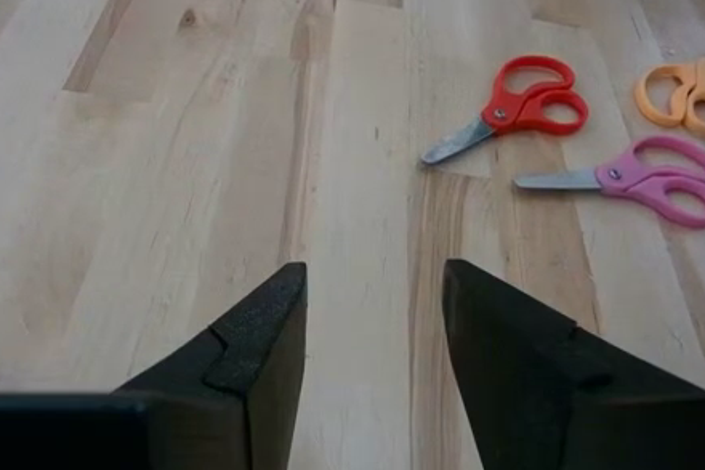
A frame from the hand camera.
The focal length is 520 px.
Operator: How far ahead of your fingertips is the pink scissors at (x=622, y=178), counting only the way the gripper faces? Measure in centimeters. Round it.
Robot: 15 centimeters
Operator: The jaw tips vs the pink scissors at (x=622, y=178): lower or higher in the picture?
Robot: lower
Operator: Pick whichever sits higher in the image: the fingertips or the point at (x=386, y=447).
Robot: the fingertips
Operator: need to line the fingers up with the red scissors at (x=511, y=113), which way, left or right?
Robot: right
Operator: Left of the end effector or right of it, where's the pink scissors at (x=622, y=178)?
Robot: right
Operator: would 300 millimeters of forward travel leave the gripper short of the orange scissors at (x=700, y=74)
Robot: no
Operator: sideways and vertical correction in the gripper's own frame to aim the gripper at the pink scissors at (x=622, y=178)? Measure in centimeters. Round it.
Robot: right 14 centimeters, then down 3 centimeters
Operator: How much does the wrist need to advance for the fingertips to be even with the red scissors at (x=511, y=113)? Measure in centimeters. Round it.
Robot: 18 centimeters
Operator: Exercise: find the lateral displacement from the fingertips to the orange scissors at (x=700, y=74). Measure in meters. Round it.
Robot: right 0.22 meters
